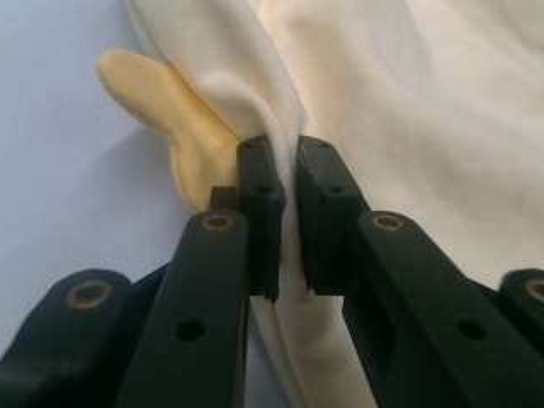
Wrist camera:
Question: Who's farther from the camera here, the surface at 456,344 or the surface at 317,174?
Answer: the surface at 317,174

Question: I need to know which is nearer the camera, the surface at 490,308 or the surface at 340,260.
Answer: the surface at 490,308

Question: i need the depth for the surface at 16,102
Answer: about 108mm

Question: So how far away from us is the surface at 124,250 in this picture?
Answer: about 103mm

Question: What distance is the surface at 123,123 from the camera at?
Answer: about 108mm

